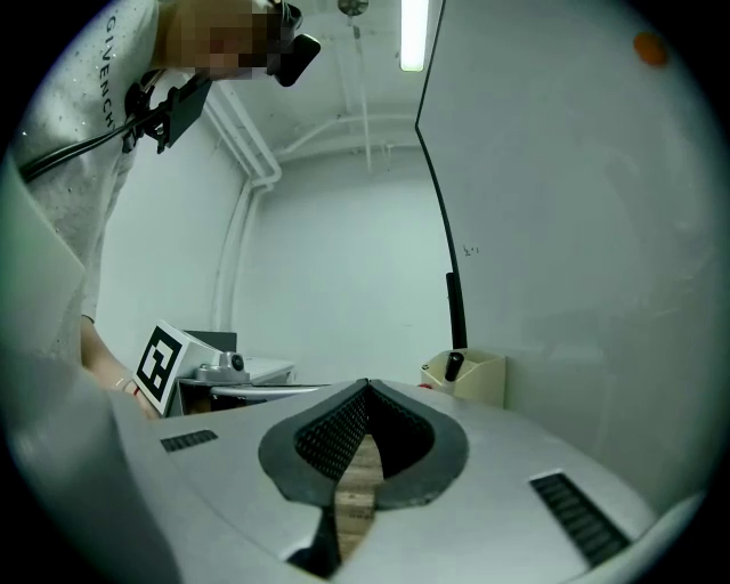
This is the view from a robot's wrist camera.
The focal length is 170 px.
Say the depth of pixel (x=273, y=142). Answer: In camera coordinates, pixel (x=273, y=142) has a depth of 165 centimeters.
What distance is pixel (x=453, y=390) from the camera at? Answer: The range from the camera to pixel (x=453, y=390) is 19 centimeters.
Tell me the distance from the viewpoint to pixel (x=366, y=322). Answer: Along the camera's viewing axis, pixel (x=366, y=322) is 161 centimeters out.
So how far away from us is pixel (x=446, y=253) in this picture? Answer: The distance between the camera and pixel (x=446, y=253) comes out to 168 centimeters.
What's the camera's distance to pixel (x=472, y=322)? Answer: The camera sees pixel (x=472, y=322) at a depth of 30 centimeters.
